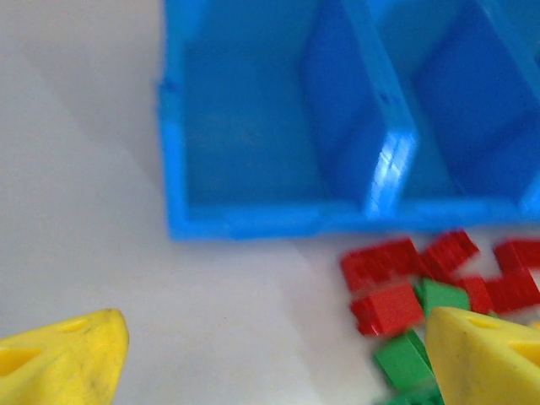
A string stretched from the spot at (156, 383) to the spot at (210, 19) would measure 32.0 centimeters.
From the viewpoint of this photo, the spot at (19, 245) is 24.0 centimeters away.
In this image, the depth of the spot at (116, 285) is roughly 24.2 centimeters.
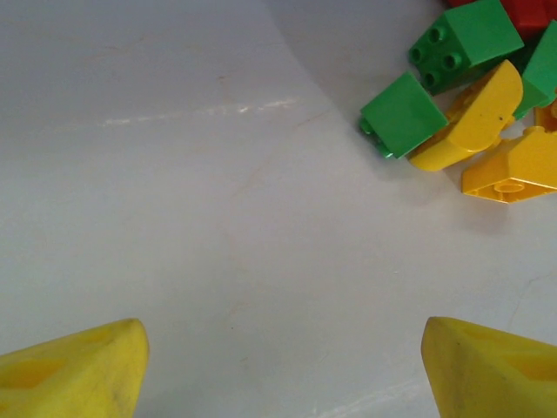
A string stretched from the spot at (340, 112) to the spot at (138, 117) would measure 10.1 centimeters.
From the viewpoint of this photo, the spot at (138, 117) is 15.8 centimeters away.
In this image, the depth of the spot at (340, 112) is roughly 18.2 centimeters.
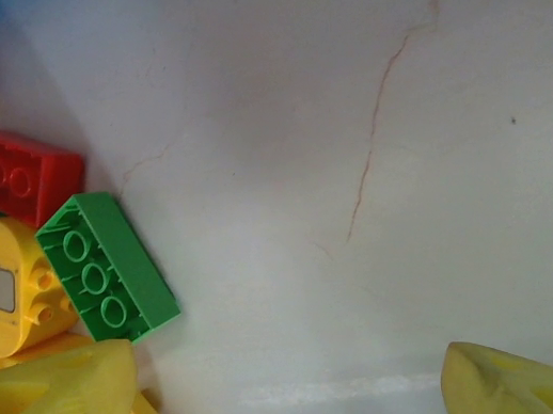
A string stretched from the spot at (271, 298) to the spot at (51, 367) would measure 9.7 centimeters.
From the viewpoint of this photo, the spot at (314, 30) is 14.8 centimeters away.
In this image, the depth of the spot at (508, 105) is roughly 12.6 centimeters.
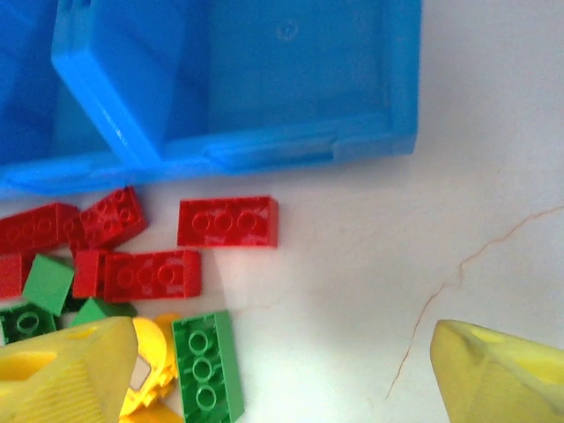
A string stretched from the spot at (102, 351) to the spot at (26, 220) would measure 25.3 centimeters.
From the viewpoint of this photo, the spot at (395, 406) is 19.4 centimeters away.
In this image, the depth of the spot at (182, 18) is roughly 23.7 centimeters.
